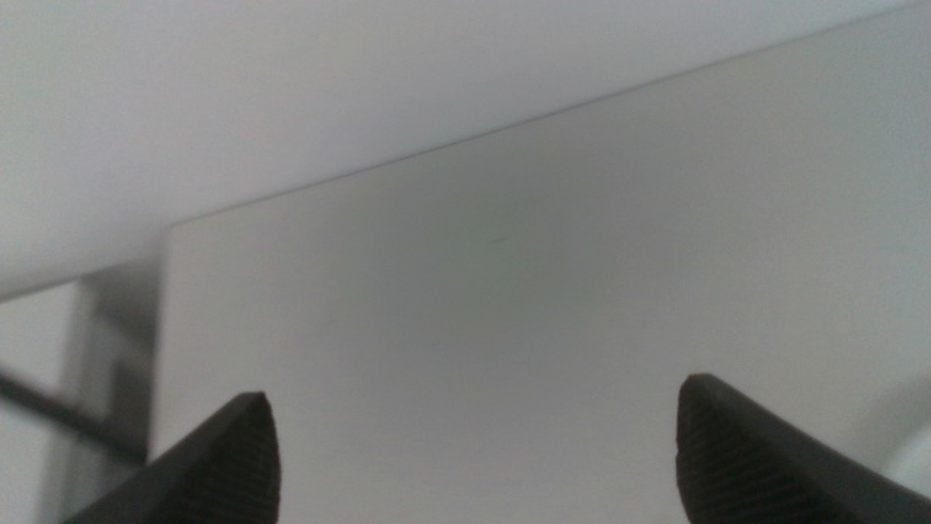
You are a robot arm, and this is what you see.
end effector to the dark thin pole axial: 24 centimetres
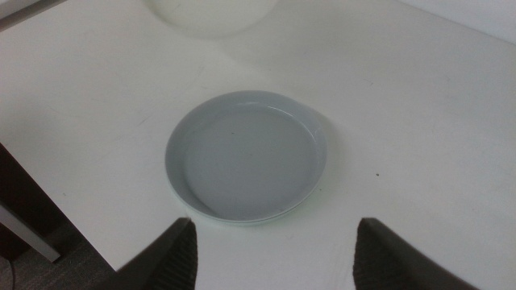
end effector to the grey bowl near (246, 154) axial: 30 centimetres
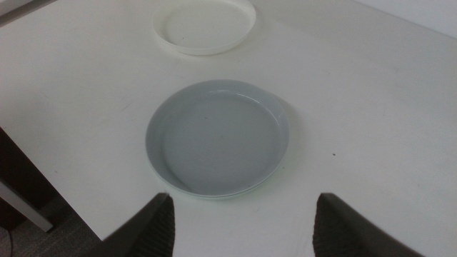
end effector to the grey bowl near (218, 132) axial: 30 centimetres
